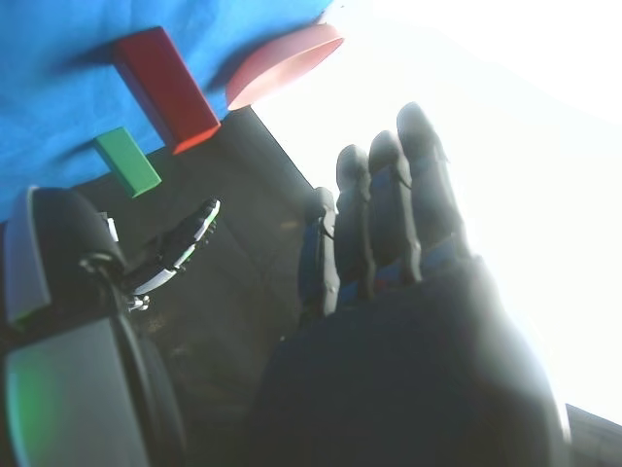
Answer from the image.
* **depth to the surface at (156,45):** 16.9 cm
